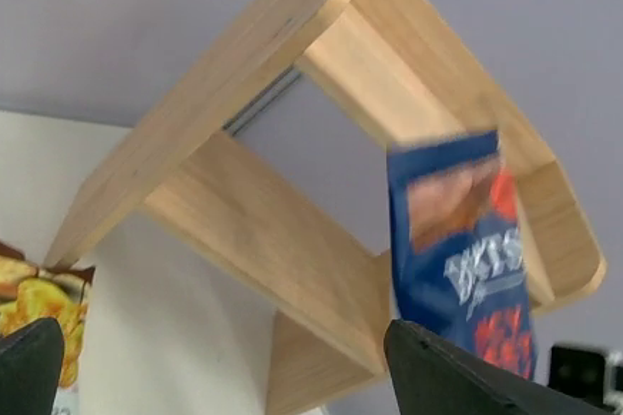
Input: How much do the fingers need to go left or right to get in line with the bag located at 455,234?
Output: 110 mm right
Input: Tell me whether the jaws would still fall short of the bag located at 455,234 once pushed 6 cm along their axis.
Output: yep
